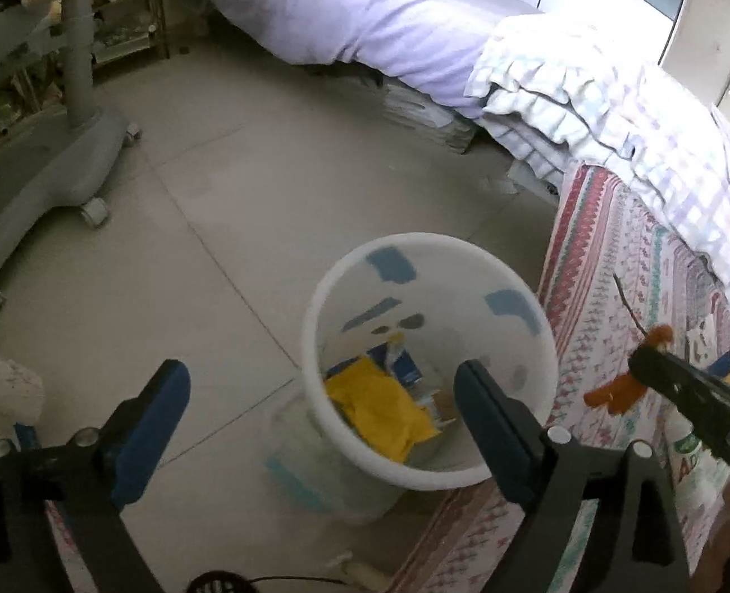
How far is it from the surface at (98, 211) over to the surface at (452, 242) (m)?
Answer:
The distance is about 0.651 m.
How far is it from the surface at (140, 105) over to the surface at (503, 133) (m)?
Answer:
The distance is about 1.006 m.
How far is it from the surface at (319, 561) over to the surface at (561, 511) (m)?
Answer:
The distance is about 0.450 m.
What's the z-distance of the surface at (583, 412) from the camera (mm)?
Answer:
It's roughly 204 mm from the lens.
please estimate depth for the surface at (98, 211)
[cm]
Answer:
It's roughly 51.6 cm from the lens.
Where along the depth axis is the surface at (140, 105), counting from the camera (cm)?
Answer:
It's about 77.1 cm away.
